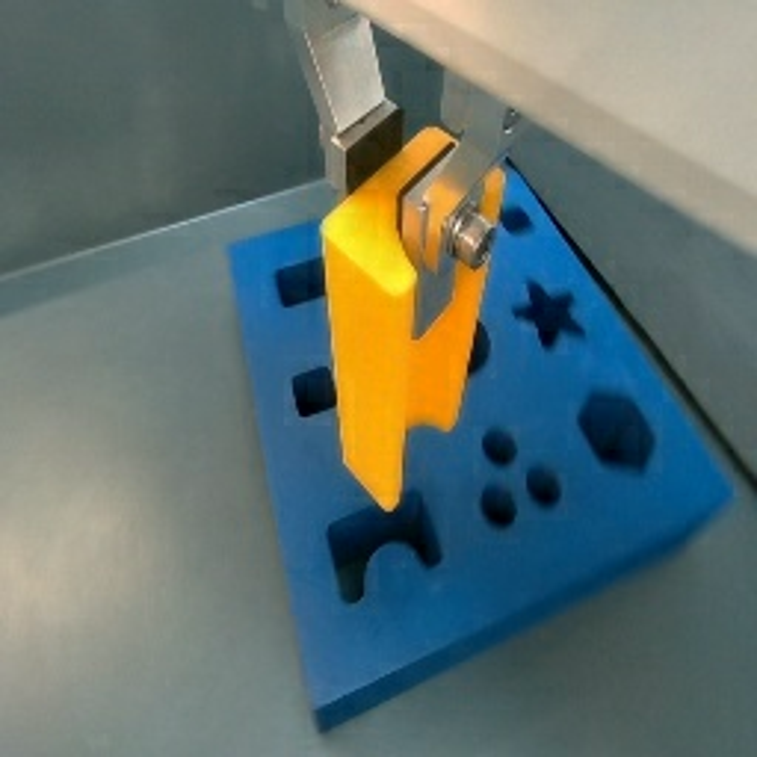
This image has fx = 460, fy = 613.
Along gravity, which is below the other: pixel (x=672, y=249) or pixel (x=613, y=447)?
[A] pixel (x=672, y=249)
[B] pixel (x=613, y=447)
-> [B]
